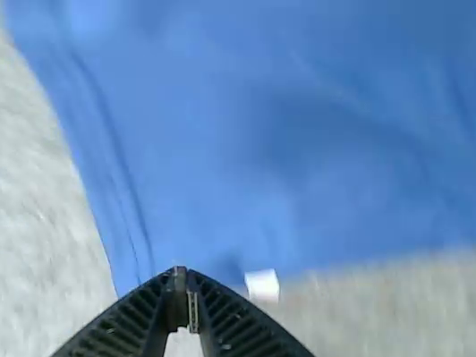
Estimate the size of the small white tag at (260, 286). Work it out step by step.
Physical span ≈ 1.4 cm
Opposite edges: (248, 289), (278, 284)
Span in pixels = √((278 - 248)² + (289 - 284)²) = 30 px
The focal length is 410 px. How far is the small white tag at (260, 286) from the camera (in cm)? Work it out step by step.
Depth = focal length · physical span / span in pixels = 410 · 1.4 / 30 = 19.1 cm
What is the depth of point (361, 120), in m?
0.164
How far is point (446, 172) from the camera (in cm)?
17.1
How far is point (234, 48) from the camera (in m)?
0.157
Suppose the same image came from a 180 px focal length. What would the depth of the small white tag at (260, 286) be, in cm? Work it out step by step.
Depth = focal length · physical span / span in pixels = 180 · 1.4 / 30 = 8.4 cm
